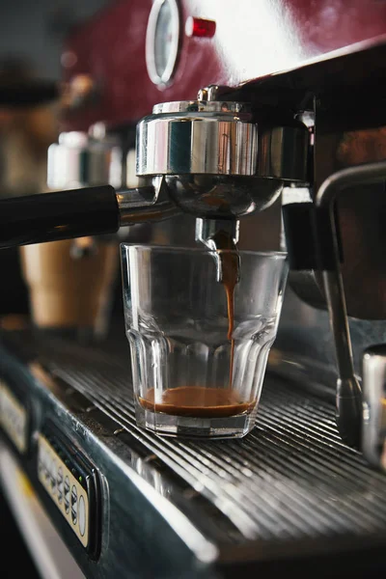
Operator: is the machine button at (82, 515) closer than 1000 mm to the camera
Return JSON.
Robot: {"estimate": true}
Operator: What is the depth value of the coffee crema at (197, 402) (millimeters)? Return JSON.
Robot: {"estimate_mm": 528}
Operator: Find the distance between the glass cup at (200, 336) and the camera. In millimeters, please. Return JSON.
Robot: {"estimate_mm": 535}
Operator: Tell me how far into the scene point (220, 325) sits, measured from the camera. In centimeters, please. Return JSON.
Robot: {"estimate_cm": 53}
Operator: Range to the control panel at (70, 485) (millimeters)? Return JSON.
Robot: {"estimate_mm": 553}
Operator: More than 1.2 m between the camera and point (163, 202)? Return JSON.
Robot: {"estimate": false}
